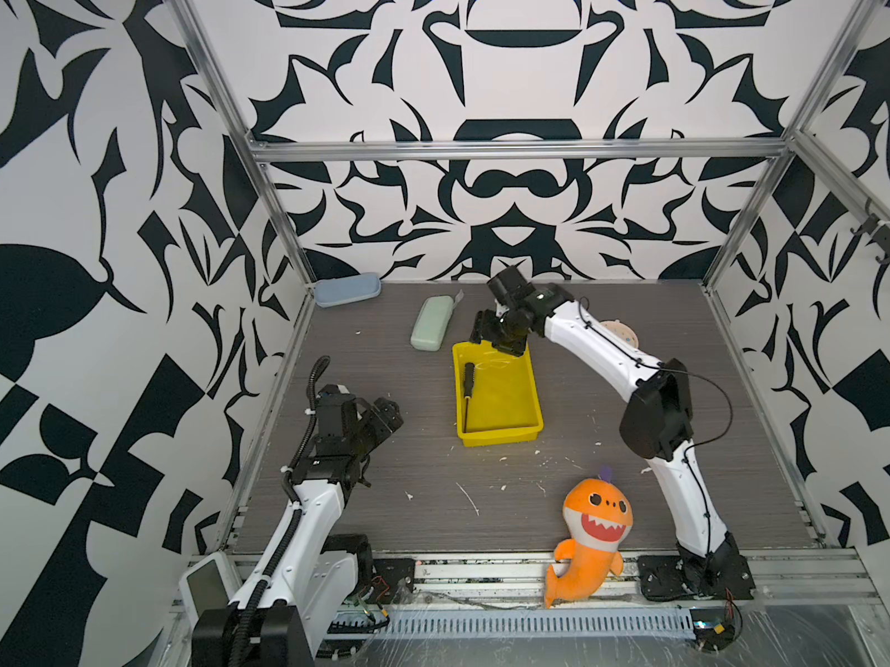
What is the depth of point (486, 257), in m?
1.218
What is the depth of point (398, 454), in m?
0.913
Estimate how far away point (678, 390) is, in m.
0.580
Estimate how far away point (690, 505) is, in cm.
62.5
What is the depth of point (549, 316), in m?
0.661
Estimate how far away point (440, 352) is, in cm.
108.0
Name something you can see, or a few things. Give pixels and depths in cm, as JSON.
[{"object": "black handled screwdriver", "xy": [469, 366], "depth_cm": 102.8}, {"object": "orange shark plush toy", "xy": [596, 509], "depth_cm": 75.2}, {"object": "green zippered case", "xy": [430, 328], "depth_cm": 108.5}]
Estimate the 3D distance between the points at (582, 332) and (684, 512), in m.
0.311
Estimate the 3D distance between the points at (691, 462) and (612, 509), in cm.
19.9
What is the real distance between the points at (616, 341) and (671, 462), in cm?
18.8
